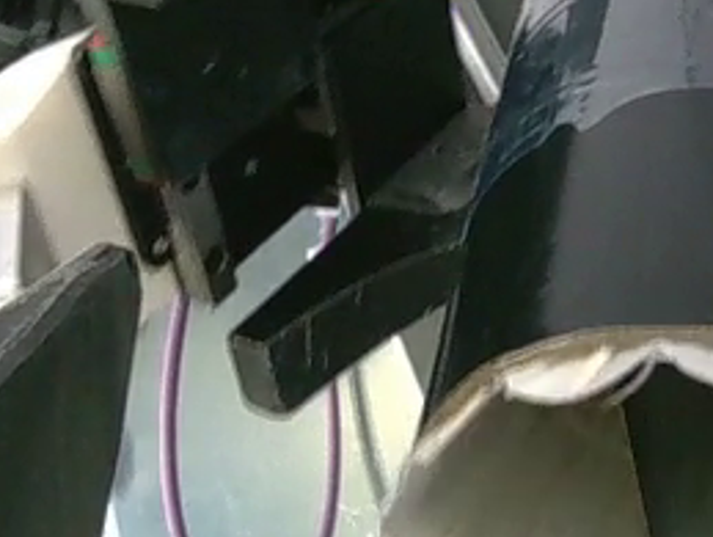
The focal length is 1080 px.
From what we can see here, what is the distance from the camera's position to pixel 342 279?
223 millimetres

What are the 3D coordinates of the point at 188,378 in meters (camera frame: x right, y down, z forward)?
(-0.111, 0.071, 0.731)

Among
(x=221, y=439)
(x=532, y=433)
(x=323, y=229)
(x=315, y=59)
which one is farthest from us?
(x=221, y=439)

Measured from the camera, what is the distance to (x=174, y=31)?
19.1cm

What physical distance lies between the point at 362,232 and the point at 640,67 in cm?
10.7

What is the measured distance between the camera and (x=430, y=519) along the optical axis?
0.124m

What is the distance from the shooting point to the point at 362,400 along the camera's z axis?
586mm

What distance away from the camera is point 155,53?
0.189 metres

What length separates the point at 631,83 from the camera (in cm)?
13.5

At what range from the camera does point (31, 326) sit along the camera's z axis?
11.2cm

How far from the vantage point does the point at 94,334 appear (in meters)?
0.128

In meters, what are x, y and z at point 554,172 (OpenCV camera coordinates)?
(0.024, -0.012, 0.129)

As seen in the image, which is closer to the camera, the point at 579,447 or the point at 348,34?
the point at 579,447

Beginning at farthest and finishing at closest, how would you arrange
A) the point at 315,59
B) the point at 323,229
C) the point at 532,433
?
the point at 323,229 > the point at 315,59 > the point at 532,433

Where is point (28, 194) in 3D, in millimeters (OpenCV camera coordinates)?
(-56, -13, 188)

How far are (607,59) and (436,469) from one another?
0.196ft

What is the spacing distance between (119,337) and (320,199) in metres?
0.120

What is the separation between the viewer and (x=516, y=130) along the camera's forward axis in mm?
148

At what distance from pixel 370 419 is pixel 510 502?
455 millimetres

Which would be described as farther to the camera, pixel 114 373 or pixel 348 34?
pixel 348 34

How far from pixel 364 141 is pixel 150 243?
0.184 ft

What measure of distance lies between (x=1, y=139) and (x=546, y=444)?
106 mm
